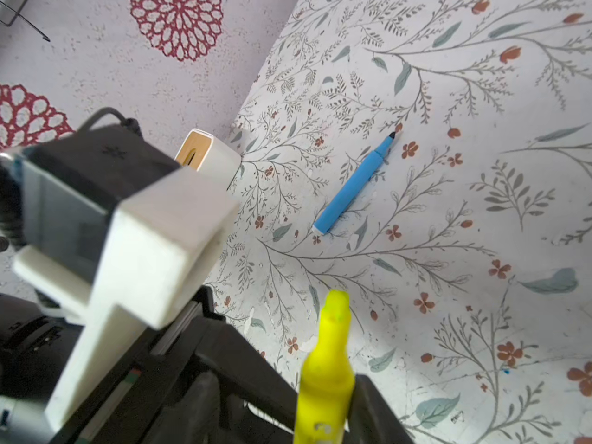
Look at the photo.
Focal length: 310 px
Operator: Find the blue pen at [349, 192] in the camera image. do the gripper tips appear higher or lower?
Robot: lower
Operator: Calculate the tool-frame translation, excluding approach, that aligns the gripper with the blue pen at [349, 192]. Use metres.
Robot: right: 0.070 metres, down: 0.036 metres
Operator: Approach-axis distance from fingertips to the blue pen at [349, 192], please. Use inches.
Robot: 9.0 inches
